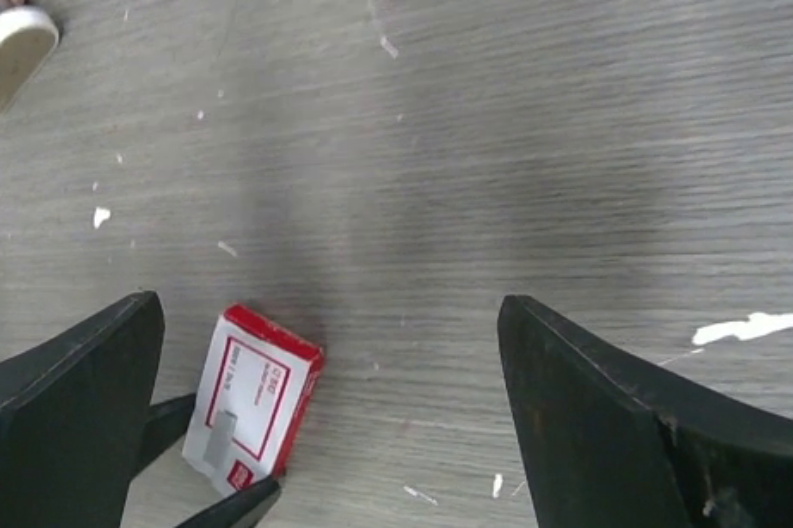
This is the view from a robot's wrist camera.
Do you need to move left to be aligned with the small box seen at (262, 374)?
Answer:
yes
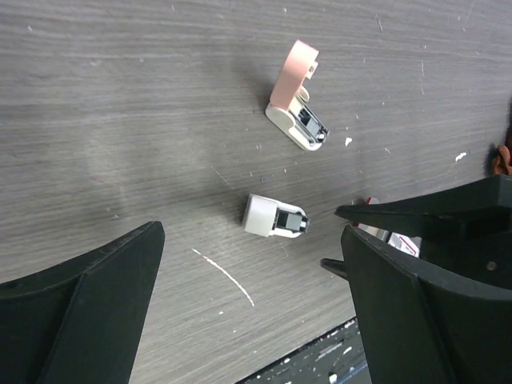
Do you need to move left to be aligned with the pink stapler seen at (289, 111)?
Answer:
no
